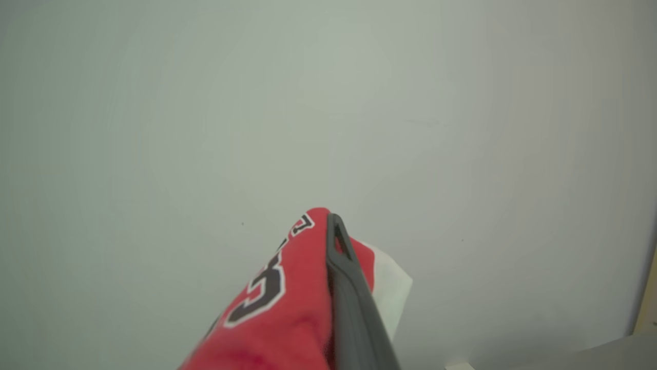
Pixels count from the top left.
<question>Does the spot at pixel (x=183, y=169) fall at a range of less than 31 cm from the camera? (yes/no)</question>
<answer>no</answer>
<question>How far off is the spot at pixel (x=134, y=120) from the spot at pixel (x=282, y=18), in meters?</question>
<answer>0.305</answer>
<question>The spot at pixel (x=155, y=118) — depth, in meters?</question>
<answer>0.422</answer>
